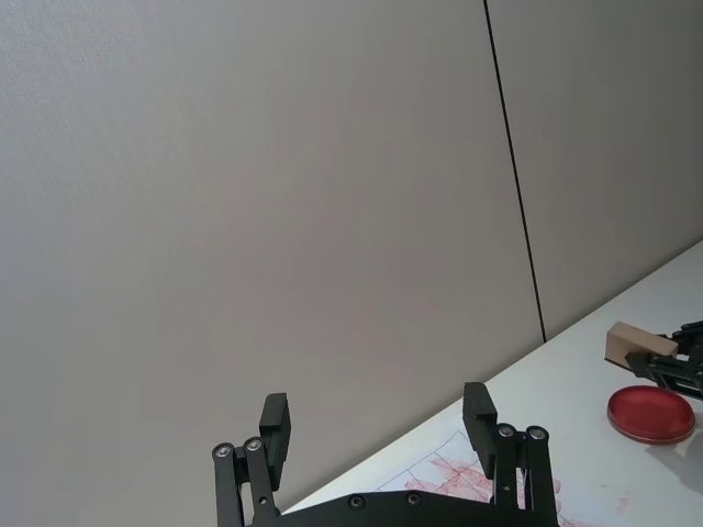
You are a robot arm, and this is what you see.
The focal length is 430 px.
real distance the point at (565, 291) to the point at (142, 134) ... 49 cm
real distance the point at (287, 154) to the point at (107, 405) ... 24 cm
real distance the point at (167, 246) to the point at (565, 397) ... 40 cm
